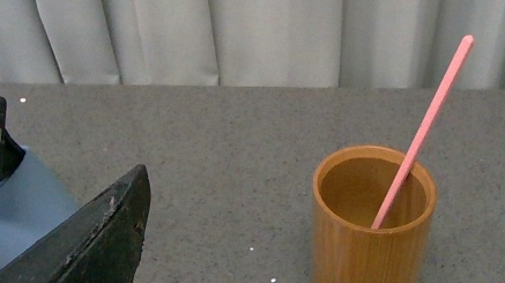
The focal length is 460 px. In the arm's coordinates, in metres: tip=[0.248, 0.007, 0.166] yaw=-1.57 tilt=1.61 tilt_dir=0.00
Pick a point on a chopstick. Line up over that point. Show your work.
Chopstick: pixel (424, 126)
Spot straight below the gripper: below the image
Error right in the image ≈ 0.074 m
Error up in the image ≈ 0.169 m
Image right, in the arm's axes = (cos(yaw), sin(yaw)) = (cos(-1.57), sin(-1.57)) = (0.001, -1.000)
Image up, in the arm's axes = (-sin(yaw), cos(yaw)) = (1.000, 0.001)
Move = error right × image right + error up × image up = 0.074 × (0.001, -1.000) + 0.169 × (1.000, 0.001) = (0.169, -0.074) m
Goal = tip + move = (0.248, 0.007) + (0.169, -0.074) = (0.417, -0.067) m
Length of the move = √(0.169² + (-0.074)²) = 0.184 m
Lined up before moving (within 0.02 m)? 0.184 ≥ 0.02, so no
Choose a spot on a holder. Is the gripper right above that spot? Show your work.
Holder: pixel (372, 253)
Spot straight below the gripper: below the image
Error right in the image ≈ 0.038 m
Error up in the image ≈ 0.124 m
Image right, in the arm's axes = (cos(yaw), sin(yaw)) = (cos(-1.57), sin(-1.57)) = (0.001, -1.000)
Image up, in the arm's axes = (-sin(yaw), cos(yaw)) = (1.000, 0.001)
Move = error right × image right + error up × image up = 0.038 × (0.001, -1.000) + 0.124 × (1.000, 0.001) = (0.124, -0.038) m
Goal = tip + move = (0.248, 0.007) + (0.124, -0.038) = (0.372, -0.031) m
Length of the move = √(0.124² + (-0.038)²) = 0.130 m
Lined up (within 0.02 m)? 0.130 ≥ 0.02, so no
